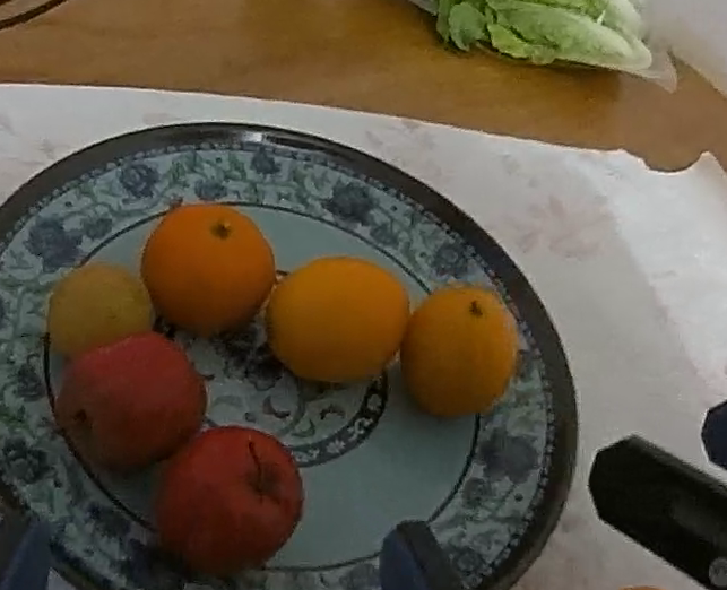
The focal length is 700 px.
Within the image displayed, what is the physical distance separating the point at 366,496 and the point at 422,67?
263mm

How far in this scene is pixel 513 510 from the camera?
172mm

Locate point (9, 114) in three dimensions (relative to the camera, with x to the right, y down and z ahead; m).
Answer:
(-0.135, -0.074, 0.241)

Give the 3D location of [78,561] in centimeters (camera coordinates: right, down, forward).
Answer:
(-5.6, 5.4, 12.4)

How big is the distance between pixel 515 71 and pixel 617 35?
0.278ft

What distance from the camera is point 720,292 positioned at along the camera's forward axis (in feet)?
0.990

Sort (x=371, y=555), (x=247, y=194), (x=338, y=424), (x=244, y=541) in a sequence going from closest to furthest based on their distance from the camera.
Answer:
(x=244, y=541)
(x=371, y=555)
(x=338, y=424)
(x=247, y=194)

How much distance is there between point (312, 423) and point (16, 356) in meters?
0.079

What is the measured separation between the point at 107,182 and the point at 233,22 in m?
0.175

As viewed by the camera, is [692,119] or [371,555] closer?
[371,555]

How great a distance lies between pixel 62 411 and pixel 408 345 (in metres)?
0.090

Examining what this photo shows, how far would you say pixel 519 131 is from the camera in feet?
1.148

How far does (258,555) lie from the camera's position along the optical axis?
0.435 feet

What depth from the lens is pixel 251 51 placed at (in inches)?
12.79

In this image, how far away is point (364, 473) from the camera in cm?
17.4

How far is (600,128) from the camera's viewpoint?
1.273 feet

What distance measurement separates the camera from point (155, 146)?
0.713ft

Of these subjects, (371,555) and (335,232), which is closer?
(371,555)

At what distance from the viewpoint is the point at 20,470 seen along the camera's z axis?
0.136 metres

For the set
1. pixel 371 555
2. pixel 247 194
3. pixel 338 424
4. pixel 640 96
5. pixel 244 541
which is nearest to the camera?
pixel 244 541

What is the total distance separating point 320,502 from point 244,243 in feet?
0.224

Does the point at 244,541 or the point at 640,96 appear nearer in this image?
the point at 244,541

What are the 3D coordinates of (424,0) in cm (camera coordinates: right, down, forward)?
(4.4, -17.8, 39.7)
